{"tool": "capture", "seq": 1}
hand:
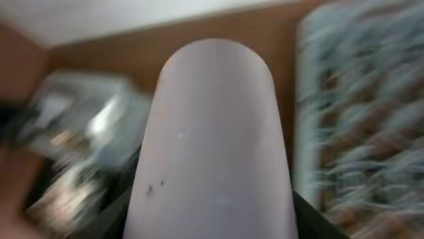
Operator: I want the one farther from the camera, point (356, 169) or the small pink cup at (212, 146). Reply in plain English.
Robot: Of the pair point (356, 169) and the small pink cup at (212, 146), the one farther out is point (356, 169).
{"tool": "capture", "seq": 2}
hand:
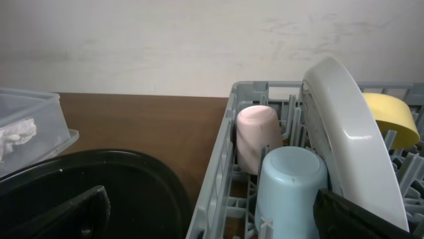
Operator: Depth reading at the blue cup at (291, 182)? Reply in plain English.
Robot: From the viewpoint of this photo, the blue cup at (291, 182) is 0.179m away.
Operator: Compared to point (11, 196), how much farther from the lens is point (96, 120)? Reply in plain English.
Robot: Along the viewing axis, point (96, 120) lies beyond point (11, 196) by 0.230m.
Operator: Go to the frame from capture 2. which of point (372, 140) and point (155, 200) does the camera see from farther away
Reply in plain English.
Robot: Of point (372, 140) and point (155, 200), the one with the larger depth is point (155, 200).
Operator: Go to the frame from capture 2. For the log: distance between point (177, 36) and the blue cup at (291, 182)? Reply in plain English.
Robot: Going straight from point (177, 36) to the blue cup at (291, 182) covers 0.520m.
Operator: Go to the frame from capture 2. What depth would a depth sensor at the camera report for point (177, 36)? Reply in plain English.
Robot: The image puts point (177, 36) at a depth of 0.588m.
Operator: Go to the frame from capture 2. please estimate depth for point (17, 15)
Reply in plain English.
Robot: Along the camera's viewing axis, point (17, 15) is 0.670m out.
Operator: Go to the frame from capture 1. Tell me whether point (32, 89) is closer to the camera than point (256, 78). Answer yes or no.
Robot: no
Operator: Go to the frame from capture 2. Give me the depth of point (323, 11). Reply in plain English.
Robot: The z-distance from the camera to point (323, 11) is 0.487m.
